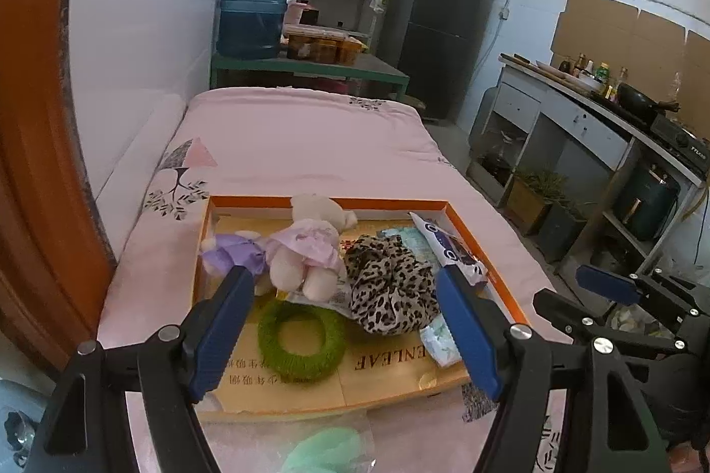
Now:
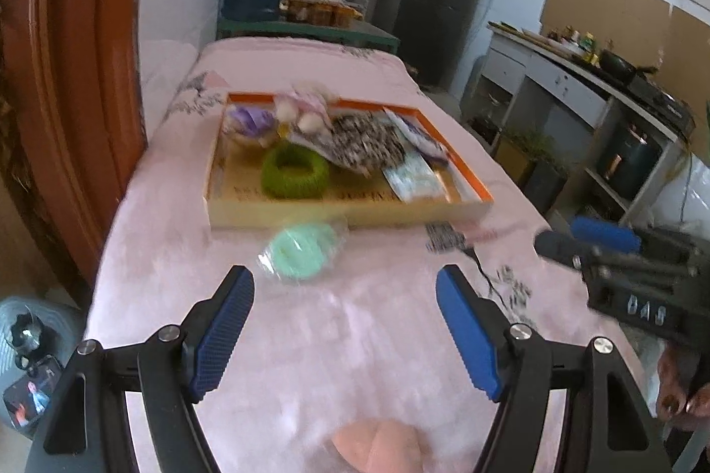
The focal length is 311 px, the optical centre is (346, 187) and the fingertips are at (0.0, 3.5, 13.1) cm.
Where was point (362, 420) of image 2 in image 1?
out of view
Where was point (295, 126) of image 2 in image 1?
[299, 292]
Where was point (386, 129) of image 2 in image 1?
[421, 273]
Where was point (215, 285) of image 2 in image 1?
out of view
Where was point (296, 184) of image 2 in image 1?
[304, 365]
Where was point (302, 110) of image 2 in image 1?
[307, 267]
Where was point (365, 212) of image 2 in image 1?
[393, 400]
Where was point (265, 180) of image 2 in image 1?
[265, 353]
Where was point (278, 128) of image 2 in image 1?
[275, 289]
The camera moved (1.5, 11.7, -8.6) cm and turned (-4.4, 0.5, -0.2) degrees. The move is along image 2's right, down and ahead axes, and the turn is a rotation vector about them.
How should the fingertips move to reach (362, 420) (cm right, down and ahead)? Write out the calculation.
Match in image 1: out of view, so can't triangulate
Estimated depth ≈ 14.8 cm
Right of the camera ≈ 0.9 cm
Down from the camera ≈ 14.0 cm
Offset = (right, down, depth) − fingertips = (0.9, 14.0, 14.8) − (0.0, 3.5, 13.1) = (0.9, 10.5, 1.7) cm
If I closed now, would that point be between the fingertips? no
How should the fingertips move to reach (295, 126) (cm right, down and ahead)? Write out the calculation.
Match in image 1: (299, 292)
Lens distortion: small
With the camera's turn undone = (299, 292) rotated by (4.4, -0.5, 0.2) degrees = (297, 266)
Shift in y = 266 − 126 = 140 px
Pixels from centre = 266 − 187 = 79 px
Depth = (focal length × move down − pixels from centre × move ahead) / shift = (311 × 11.7 − 79 × (-8.6)) / 140 = (3638.7 − (-679.4)) / 140 = 4318.1 / 140 = 30.8 cm
Right of the camera ≈ -5.2 cm
Down from the camera ≈ -6.2 cm
Offset = (right, down, depth) − fingertips = (-5.2, -6.2, 30.8) − (0.0, 3.5, 13.1) = (-5.2, -9.7, 17.7) cm
If I closed now, would that point be between the fingertips? no
